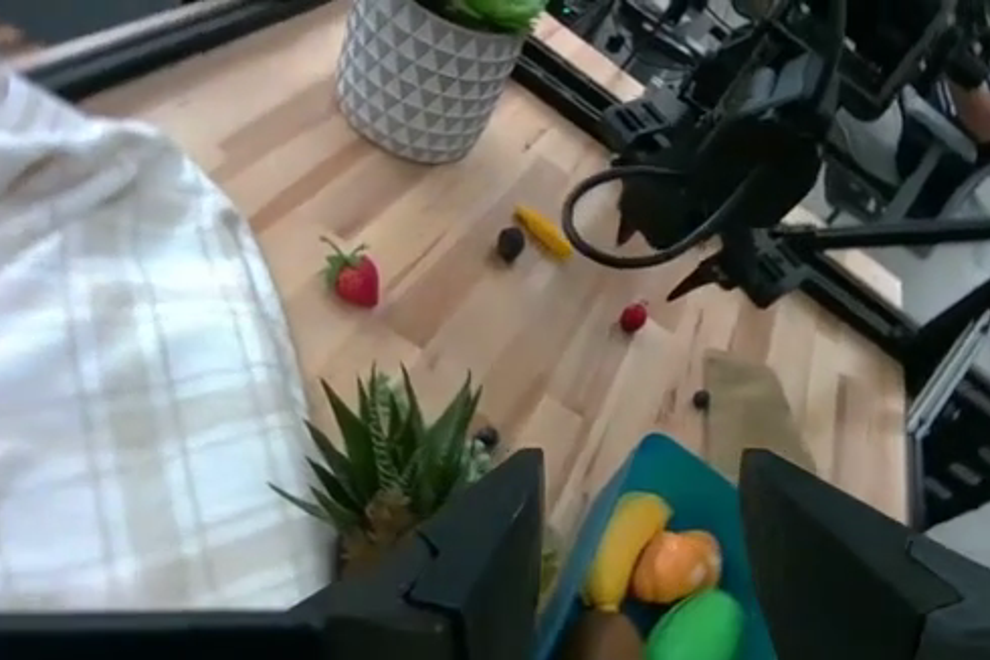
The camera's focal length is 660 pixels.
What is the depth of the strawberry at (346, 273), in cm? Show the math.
True span ≈ 3.2 cm
Opposite edges: (326, 273), (376, 273)
Span in the image = 376 − 326 = 50 px
Depth = focal length × true span ÷ span in the image = 660 × 3.2 ÷ 50 = 42.2 cm
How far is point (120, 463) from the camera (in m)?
0.307
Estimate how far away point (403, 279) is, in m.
0.486
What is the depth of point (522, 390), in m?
0.483
